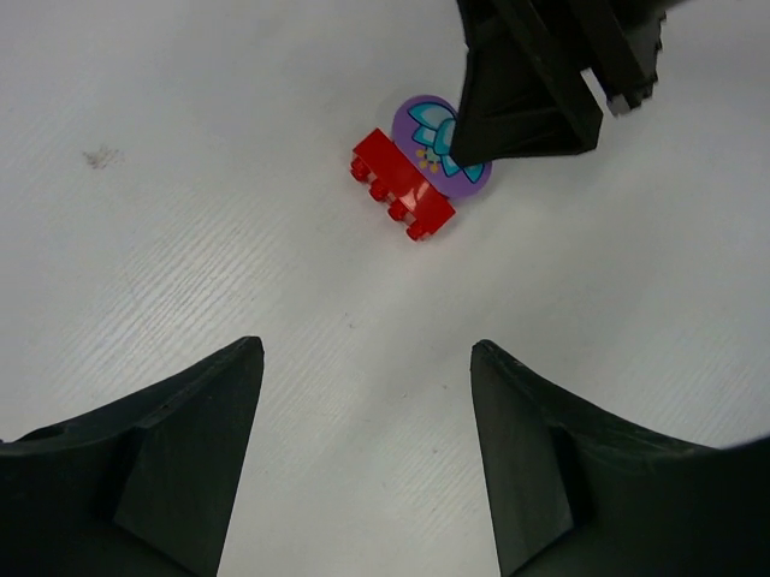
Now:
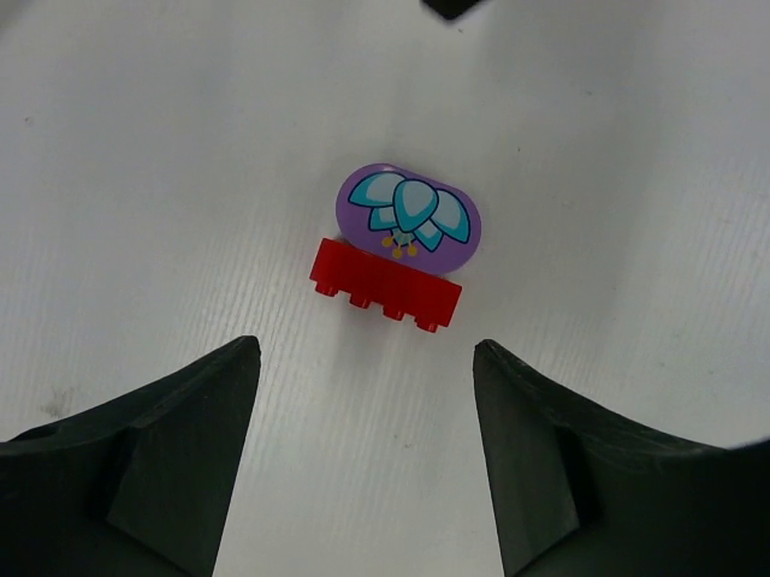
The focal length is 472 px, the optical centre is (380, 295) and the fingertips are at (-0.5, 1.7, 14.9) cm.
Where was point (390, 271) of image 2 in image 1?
[411, 174]
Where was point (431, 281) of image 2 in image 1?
[436, 198]
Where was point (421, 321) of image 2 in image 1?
[415, 225]
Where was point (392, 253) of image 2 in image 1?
[419, 163]
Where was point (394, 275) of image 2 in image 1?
[413, 180]
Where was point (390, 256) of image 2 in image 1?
[417, 164]
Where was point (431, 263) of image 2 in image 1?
[442, 184]
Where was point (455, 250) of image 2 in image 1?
[463, 184]
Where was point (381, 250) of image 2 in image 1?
[413, 157]
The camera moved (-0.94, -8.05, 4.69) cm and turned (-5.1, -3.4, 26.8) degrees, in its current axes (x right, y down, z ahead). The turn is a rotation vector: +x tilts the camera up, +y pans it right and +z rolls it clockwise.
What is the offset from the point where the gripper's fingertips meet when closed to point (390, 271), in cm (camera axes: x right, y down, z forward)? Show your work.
Match in image 1: (411, 174)
Lens distortion: small
Without the rotation = (411, 174) rotated by (5.1, 3.4, -26.8) degrees = (370, 122)
Shift in y = 122 - 271 = -149 px
Pixels from centre = 122 - 295 = -173 px
Depth = (focal length × move down - pixels from centre × move ahead) / shift = (472 × (-8.05) - (-173) × 4.69) / (-149) = (-3799.6 - (-811.37)) / (-149) = -2988.23 / (-149) = 20.1 cm
Right of the camera = (x - centre x) × depth / focal length = (390 - 380) × 20.1 / 472 = 0.4 cm
Down from the camera = (y - centre y) × depth / focal length = (271 - 295) × 20.1 / 472 = -1.0 cm
Offset = (right, down, depth) - fingertips = (0.4, -1.0, 20.1) - (-0.5, 1.7, 14.9) = (0.9, -2.7, 5.2) cm
Between the fingers? no
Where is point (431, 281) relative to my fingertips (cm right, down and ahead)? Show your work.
Match in image 1: (436, 198)
Lens distortion: small
Without the rotation = (436, 198) rotated by (5.1, 3.4, -26.8) degrees = (404, 132)
Shift in y = 132 - 281 = -149 px
Pixels from centre = 132 - 295 = -163 px
Depth = (focal length × move down - pixels from centre × move ahead) / shift = (472 × (-8.05) - (-163) × 4.69) / (-149) = (-3799.6 - (-764.47)) / (-149) = -3035.13 / (-149) = 20.4 cm
Right of the camera = (x - centre x) × depth / focal length = (431 - 380) × 20.4 / 472 = 2.2 cm
Down from the camera = (y - centre y) × depth / focal length = (281 - 295) × 20.4 / 472 = -0.6 cm
Offset = (right, down, depth) - fingertips = (2.2, -0.6, 20.4) - (-0.5, 1.7, 14.9) = (2.7, -2.3, 5.5) cm
Between the fingers? no
